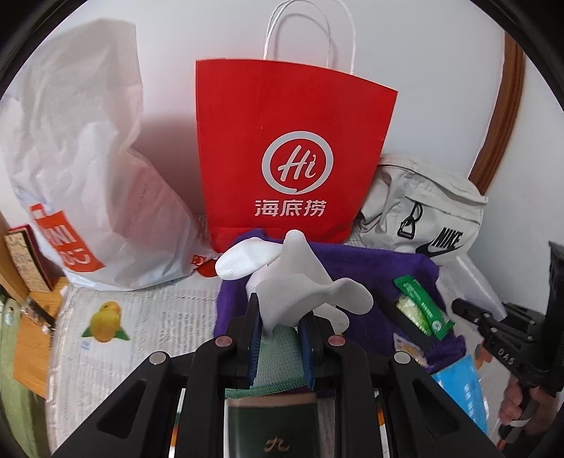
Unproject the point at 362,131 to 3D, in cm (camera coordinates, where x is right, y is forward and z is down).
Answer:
(10.1, 21.9, -13.4)

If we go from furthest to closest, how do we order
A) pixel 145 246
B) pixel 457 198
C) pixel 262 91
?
pixel 457 198, pixel 145 246, pixel 262 91

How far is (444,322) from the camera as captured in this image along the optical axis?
0.245 metres

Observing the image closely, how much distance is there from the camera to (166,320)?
244mm

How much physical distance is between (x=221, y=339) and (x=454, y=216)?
43.4 cm

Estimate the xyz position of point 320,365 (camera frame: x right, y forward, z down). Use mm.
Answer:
(15, 69, 44)

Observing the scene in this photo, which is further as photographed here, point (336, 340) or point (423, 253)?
point (423, 253)

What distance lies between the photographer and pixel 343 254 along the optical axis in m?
0.328

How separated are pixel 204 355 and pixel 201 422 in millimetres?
30

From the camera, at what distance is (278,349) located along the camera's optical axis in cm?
10.1

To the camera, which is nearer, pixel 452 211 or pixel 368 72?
pixel 368 72

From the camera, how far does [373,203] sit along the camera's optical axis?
13.12 inches

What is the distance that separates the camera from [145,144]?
0.275m

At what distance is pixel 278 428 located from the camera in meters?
0.132

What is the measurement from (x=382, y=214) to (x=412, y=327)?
0.188 meters

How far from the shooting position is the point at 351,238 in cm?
40.3

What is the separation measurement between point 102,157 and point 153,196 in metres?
0.088
